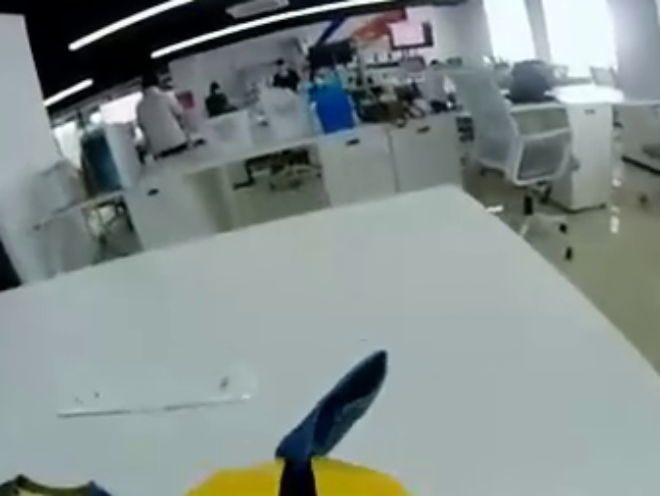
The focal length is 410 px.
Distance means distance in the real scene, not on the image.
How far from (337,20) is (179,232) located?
5.314 m

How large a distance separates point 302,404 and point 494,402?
7.87 inches

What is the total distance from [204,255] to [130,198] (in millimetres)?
1623

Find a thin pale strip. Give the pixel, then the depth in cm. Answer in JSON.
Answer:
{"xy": [157, 395], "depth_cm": 47.4}

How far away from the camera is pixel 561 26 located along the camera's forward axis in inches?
178.62

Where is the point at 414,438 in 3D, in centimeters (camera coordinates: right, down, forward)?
(8.0, 17.3, 34.8)

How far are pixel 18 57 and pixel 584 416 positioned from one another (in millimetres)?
3905

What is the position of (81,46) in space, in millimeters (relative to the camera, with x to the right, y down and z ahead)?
(-3115, -2694, 4193)

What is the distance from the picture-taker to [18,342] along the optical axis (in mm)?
682

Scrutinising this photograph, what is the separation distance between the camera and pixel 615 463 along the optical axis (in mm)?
255

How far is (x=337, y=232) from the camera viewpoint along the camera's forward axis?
2.764 feet

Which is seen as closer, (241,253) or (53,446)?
(53,446)

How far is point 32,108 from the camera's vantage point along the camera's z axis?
8.570 ft

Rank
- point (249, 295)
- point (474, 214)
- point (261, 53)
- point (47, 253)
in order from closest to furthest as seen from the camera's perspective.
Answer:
1. point (249, 295)
2. point (474, 214)
3. point (47, 253)
4. point (261, 53)

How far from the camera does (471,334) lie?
46.7cm

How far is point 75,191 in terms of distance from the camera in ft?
7.681

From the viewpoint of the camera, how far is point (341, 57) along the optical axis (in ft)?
18.776
